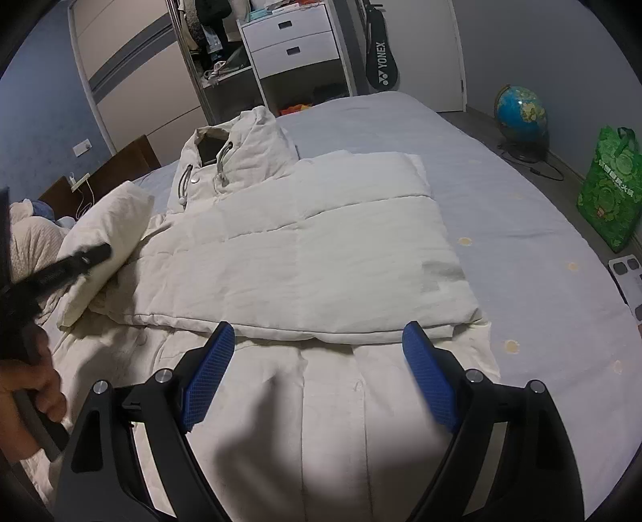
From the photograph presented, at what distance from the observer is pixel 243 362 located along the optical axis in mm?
150

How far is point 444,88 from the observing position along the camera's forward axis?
1443mm

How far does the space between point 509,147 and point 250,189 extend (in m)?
1.506

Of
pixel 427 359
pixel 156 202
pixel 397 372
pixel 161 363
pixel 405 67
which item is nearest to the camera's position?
pixel 427 359

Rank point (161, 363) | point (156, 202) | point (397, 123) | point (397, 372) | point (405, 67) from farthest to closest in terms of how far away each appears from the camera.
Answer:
point (405, 67)
point (156, 202)
point (397, 123)
point (161, 363)
point (397, 372)

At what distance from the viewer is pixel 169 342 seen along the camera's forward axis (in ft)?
0.590

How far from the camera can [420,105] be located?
57.7cm

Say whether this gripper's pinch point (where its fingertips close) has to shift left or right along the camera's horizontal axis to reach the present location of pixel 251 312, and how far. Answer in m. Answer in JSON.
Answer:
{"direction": "left", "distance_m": 0.048}

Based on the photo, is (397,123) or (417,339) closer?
(417,339)

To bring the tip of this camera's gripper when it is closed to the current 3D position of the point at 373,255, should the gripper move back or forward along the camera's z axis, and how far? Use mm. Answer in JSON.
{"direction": "forward", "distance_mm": 31}

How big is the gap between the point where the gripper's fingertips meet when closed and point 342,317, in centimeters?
1.8

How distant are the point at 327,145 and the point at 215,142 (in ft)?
0.767

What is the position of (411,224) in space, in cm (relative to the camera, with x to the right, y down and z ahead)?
(6.5, -2.7, 16.8)

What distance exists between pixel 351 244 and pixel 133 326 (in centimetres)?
24.2

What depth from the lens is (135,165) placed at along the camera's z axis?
91.9 centimetres

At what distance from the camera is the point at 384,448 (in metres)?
0.089

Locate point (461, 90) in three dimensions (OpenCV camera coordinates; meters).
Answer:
(1.173, -1.426, 1.439)

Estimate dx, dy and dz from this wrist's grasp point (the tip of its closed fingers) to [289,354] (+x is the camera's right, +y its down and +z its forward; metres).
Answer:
(-0.020, 0.022, 0.018)

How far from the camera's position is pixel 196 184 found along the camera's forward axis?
0.348m

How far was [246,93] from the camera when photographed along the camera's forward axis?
1.466 meters

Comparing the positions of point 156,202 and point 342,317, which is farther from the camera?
point 156,202

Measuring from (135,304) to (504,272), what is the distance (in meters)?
0.358

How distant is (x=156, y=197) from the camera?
1.941 ft

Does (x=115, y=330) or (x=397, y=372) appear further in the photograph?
(x=115, y=330)

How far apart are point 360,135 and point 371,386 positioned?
0.480 m

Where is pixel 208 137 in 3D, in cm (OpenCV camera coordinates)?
(-23.0, -25.4, 42.5)

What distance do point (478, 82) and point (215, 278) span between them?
7.078ft
